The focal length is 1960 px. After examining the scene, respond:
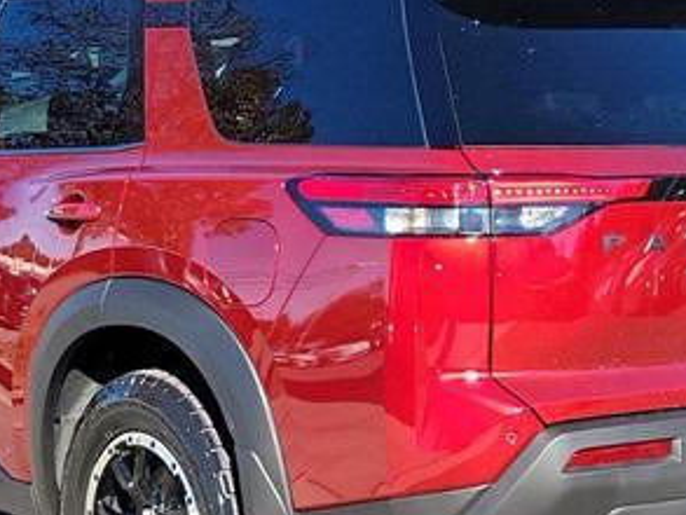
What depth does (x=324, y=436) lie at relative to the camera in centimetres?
434

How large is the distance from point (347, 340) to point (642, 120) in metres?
0.87

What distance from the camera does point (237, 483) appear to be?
4573mm

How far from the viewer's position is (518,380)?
423 centimetres

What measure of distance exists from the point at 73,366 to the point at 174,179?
0.66m

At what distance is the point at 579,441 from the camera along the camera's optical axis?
4.22m

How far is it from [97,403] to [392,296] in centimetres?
109

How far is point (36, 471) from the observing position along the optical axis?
17.0 feet

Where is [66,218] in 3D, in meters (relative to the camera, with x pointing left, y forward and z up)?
(0.71, 5.01, 0.10)

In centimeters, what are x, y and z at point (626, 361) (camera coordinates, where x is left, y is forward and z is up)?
(-63, 434, -23)

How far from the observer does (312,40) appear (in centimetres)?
464

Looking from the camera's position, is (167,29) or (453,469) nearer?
(453,469)

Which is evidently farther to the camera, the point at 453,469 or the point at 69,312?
the point at 69,312

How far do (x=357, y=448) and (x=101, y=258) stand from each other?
37.6 inches

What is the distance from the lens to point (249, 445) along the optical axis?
4.46 m

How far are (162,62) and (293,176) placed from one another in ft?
2.28

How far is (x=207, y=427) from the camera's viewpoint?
182 inches

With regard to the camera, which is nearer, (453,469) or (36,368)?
(453,469)

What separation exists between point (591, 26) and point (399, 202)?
27.9 inches

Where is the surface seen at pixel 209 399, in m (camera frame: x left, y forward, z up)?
(0.32, 4.73, -0.34)

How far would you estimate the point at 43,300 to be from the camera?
507 centimetres
